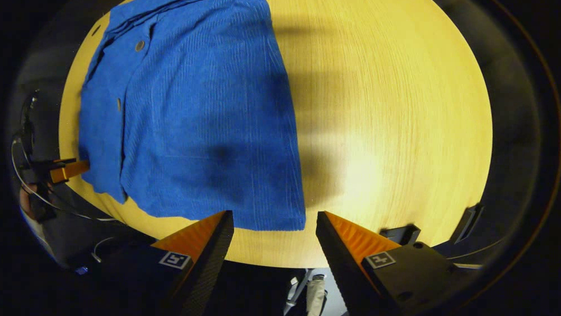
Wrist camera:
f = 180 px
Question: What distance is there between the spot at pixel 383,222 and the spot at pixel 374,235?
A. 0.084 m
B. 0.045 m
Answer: A.

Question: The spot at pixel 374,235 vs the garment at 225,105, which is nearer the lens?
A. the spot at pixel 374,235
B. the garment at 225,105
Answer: A.

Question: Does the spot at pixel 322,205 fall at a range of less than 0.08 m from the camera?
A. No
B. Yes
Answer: A.

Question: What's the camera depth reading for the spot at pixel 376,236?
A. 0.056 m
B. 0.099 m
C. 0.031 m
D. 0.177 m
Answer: B.

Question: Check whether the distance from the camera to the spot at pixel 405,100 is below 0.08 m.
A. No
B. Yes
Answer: A.

